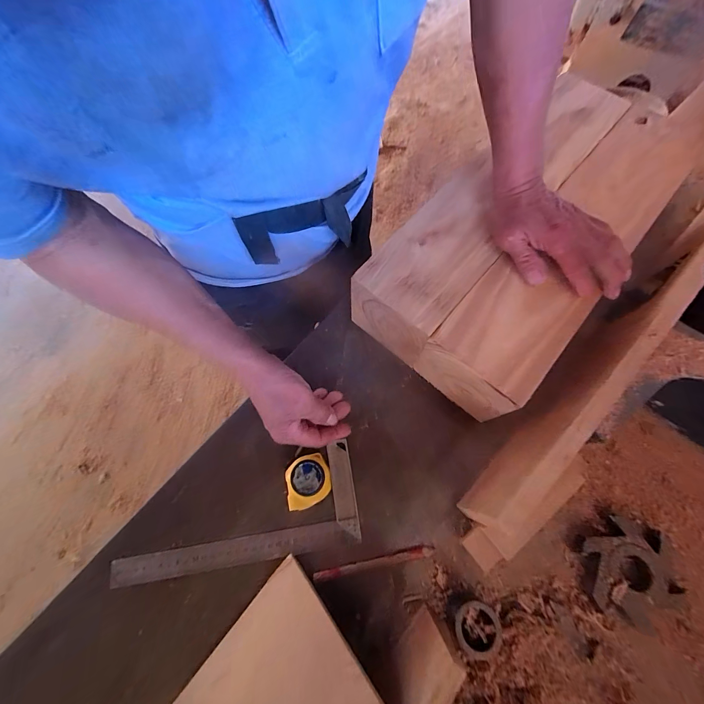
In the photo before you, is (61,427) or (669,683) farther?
(61,427)

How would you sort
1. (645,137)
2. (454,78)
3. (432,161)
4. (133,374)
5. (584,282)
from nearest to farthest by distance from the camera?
(584,282) < (645,137) < (133,374) < (432,161) < (454,78)

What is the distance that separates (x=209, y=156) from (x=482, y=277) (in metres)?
0.304

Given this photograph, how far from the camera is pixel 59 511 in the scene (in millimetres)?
1064

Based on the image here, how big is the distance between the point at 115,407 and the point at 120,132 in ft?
4.384

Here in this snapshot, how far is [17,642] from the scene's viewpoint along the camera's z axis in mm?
352

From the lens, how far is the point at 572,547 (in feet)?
1.257

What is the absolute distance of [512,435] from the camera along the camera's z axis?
41.3 centimetres

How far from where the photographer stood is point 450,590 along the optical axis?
14.36 inches

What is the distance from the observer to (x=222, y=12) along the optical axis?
0.160m

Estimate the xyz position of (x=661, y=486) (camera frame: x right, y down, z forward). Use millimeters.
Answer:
(393, 172, 406)

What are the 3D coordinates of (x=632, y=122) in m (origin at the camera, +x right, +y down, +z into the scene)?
(0.421, -0.345, 0.480)

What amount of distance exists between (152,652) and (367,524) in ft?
0.882

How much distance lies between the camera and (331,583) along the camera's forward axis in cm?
36.7

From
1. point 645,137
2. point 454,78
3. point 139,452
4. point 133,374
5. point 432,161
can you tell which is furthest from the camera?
point 454,78

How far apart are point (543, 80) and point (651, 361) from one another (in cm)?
30.3

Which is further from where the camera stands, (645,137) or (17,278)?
(17,278)

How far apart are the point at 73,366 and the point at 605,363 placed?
168.5 centimetres

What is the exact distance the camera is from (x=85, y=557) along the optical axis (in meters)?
1.017

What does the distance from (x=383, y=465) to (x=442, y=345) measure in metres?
0.179

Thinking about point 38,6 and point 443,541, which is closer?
point 38,6

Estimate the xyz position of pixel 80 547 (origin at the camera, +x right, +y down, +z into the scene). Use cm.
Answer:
(-87.4, 62.9, 102.6)

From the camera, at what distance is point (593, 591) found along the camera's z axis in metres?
0.358
